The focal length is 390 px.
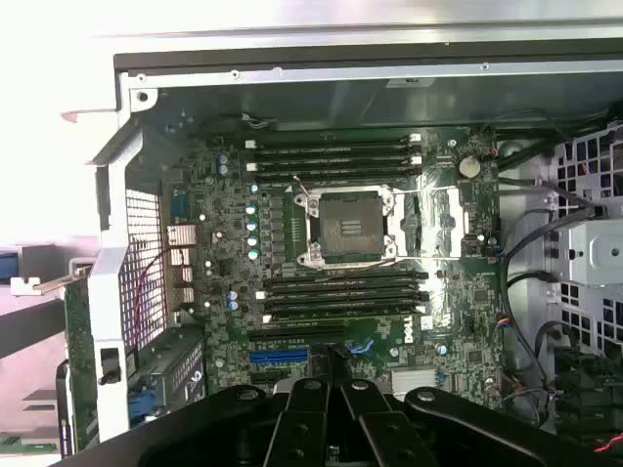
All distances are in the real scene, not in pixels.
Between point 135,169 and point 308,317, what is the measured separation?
0.200 metres

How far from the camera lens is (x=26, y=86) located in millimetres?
371

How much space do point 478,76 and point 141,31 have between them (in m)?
0.321

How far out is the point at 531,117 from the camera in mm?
348

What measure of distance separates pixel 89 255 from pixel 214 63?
0.255 m

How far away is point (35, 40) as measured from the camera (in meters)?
0.370

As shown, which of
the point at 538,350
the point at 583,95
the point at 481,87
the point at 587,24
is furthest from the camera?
the point at 587,24

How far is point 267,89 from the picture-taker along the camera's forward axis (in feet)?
0.745

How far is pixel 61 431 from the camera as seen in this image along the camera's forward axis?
296 millimetres

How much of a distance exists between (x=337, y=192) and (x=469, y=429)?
0.938ft

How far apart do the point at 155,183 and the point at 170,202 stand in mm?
38

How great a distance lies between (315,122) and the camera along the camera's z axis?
1.106 feet

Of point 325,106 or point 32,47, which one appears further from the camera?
point 32,47

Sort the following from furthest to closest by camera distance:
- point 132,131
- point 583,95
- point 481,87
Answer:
point 583,95, point 481,87, point 132,131

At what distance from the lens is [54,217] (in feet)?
1.227

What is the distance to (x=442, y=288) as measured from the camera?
0.366 m

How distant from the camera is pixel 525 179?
385 millimetres

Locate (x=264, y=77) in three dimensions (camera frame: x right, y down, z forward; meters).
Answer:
(-0.025, -0.085, 0.209)

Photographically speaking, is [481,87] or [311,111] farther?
[311,111]

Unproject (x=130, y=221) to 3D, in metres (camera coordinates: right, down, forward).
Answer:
(-0.119, -0.008, 0.253)

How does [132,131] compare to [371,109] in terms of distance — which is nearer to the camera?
[132,131]

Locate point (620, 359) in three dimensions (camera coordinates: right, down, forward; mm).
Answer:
(245, 100, 300)

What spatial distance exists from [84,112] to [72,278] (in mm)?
155
